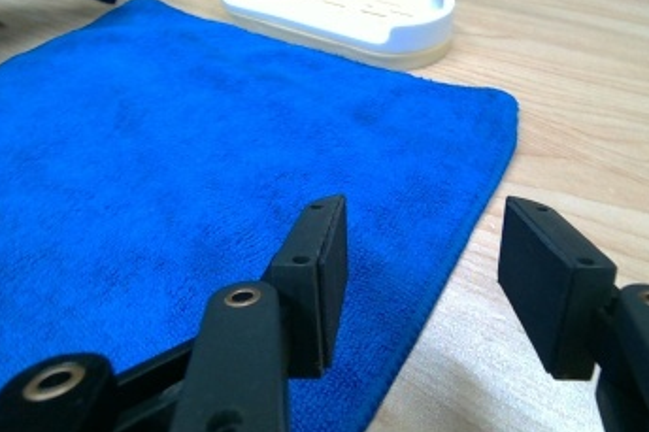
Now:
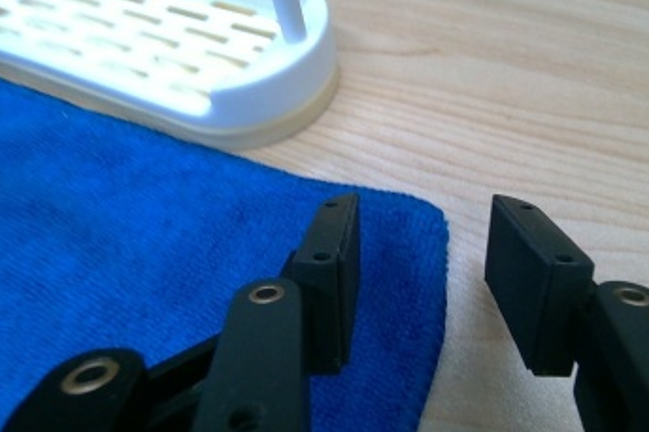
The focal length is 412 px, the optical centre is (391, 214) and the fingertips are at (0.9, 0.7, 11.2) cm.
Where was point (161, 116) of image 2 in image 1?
[349, 46]
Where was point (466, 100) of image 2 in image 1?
[529, 60]
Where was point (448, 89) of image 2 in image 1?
[517, 54]
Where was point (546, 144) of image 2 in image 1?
[579, 82]
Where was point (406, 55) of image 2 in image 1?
[491, 37]
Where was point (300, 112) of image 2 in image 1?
[433, 50]
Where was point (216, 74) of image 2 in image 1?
[395, 19]
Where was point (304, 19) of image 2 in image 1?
[441, 1]
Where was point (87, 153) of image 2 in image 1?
[303, 62]
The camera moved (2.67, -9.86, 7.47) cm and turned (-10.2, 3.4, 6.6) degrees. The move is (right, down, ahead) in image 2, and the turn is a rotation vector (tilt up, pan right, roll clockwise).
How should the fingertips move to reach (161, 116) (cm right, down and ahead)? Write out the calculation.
Same point in image 1: (349, 46)
Lens distortion: small
Without the rotation = (349, 46) rotated by (10.2, -3.4, -6.6) degrees = (293, -41)
Shift in y = -41 − 116 = -157 px
Pixels from centre = -41 − 214 = -255 px
Depth = (focal length × move down − pixels from centre × move ahead) ÷ shift = (412 × (-9.86) − (-255) × 7.47) ÷ (-157) = (-4062.32 − (-1904.85)) ÷ (-157) = -2157.47 ÷ (-157) = 13.7 cm
Right of the camera = (x − centre x) × depth ÷ focal length = (161 − 391) × 13.7 ÷ 412 = -7.6 cm
Down from the camera = (y − centre y) × depth ÷ focal length = (116 − 214) × 13.7 ÷ 412 = -3.3 cm
Offset = (right, down, depth) − fingertips = (-7.6, -3.3, 13.7) − (0.9, 0.7, 11.2) = (-8.5, -4.0, 2.5) cm
Between the fingers? no
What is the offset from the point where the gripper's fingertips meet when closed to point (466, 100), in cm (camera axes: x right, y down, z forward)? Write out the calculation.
Same point in image 1: (529, 60)
Lens distortion: small
Without the rotation = (529, 60) rotated by (10.2, -3.4, -6.6) degrees = (489, -42)
Shift in y = -42 − 100 = -142 px
Pixels from centre = -42 − 214 = -256 px
Depth = (focal length × move down − pixels from centre × move ahead) ÷ shift = (412 × (-9.86) − (-256) × 7.47) ÷ (-142) = (-4062.32 − (-1912.32)) ÷ (-142) = -2150 ÷ (-142) = 15.1 cm
Right of the camera = (x − centre x) × depth ÷ focal length = (466 − 391) × 15.1 ÷ 412 = 2.7 cm
Down from the camera = (y − centre y) × depth ÷ focal length = (100 − 214) × 15.1 ÷ 412 = -4.2 cm
Offset = (right, down, depth) − fingertips = (2.7, -4.2, 15.1) − (0.9, 0.7, 11.2) = (1.8, -4.9, 3.9) cm
Between the fingers? no
